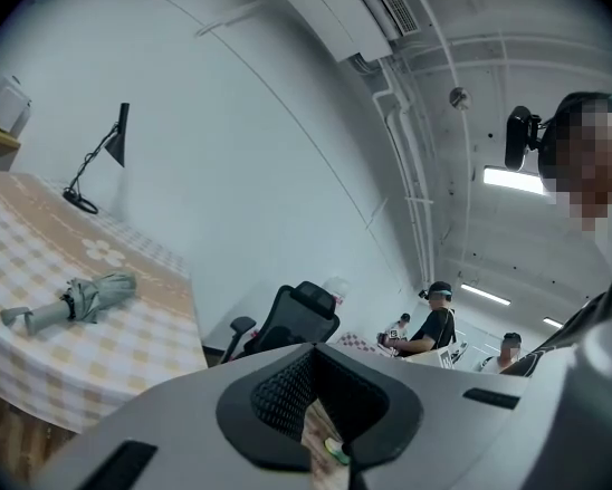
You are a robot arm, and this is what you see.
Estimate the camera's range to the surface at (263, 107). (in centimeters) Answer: 111.7 cm
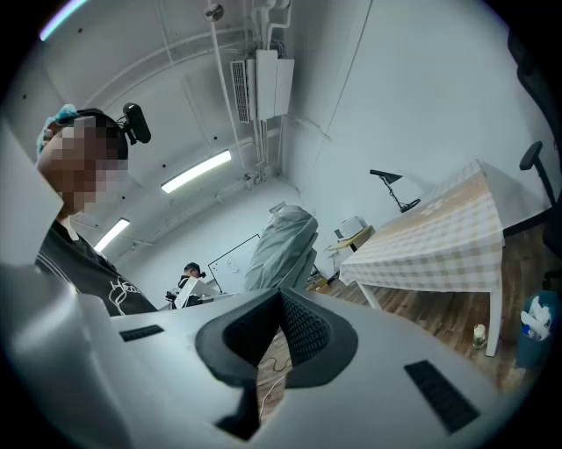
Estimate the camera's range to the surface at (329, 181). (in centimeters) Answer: 225.1 cm
